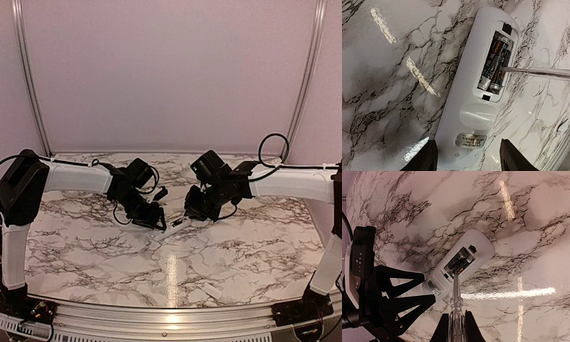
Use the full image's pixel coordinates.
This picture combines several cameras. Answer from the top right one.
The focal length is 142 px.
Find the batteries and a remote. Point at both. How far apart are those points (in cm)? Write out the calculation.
Batteries: at (494, 64), depth ~ 10.2 cm
Remote: at (456, 108), depth ~ 9.5 cm
Difference in the image plane ~ 4.1 cm
Depth difference = 10.2 - 9.5 = 0.7 cm
Straight-line distance = sqrt(difference in the image plane**2 + depth difference**2) = sqrt(4.1**2 + 0.7**2) = 4.2 cm
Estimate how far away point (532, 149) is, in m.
0.185
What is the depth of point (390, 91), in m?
0.088
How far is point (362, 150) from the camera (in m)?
0.078
